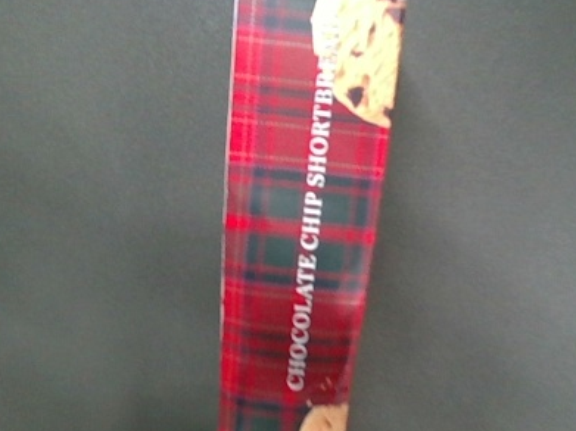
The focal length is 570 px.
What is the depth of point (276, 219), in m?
0.14
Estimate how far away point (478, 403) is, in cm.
25.2
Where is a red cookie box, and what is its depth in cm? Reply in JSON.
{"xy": [301, 291], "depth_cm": 14.8}
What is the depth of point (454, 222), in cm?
23.2
